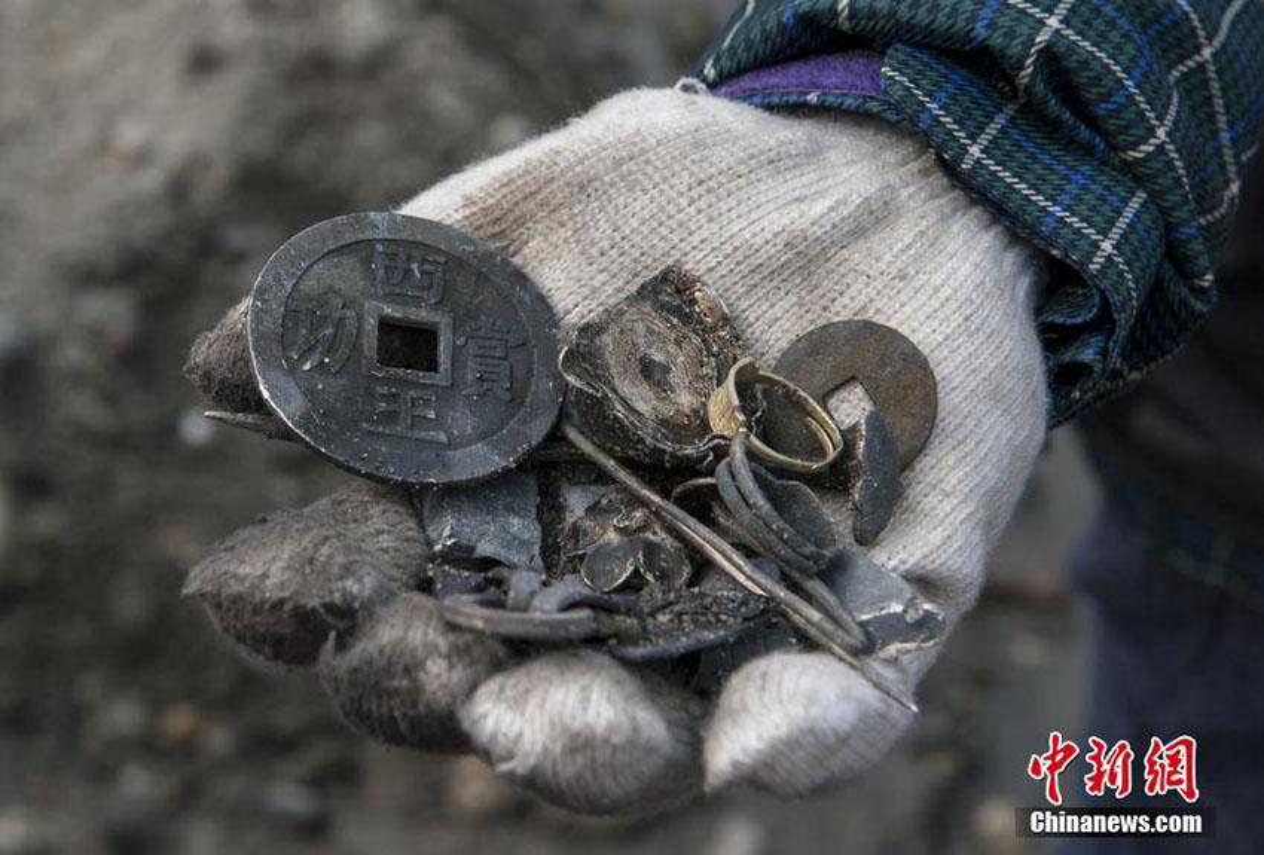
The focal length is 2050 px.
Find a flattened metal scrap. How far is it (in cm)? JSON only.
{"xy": [652, 370], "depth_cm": 32.5}
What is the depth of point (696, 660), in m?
0.295
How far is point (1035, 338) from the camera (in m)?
0.331
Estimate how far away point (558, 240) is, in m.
0.330
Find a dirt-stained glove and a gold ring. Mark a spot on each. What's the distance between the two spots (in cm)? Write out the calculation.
Dirt-stained glove: pixel (776, 287), depth ~ 33.4 cm
Gold ring: pixel (738, 418), depth ~ 31.4 cm
Offset in the image plane ~ 2.3 cm
Depth offset = 33.4 - 31.4 = 2.0 cm
Total distance = sqrt(offset in the image plane**2 + depth offset**2) = sqrt(2.3**2 + 2.0**2) = 3.0 cm
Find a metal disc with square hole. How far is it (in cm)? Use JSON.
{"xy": [405, 350], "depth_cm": 31.8}
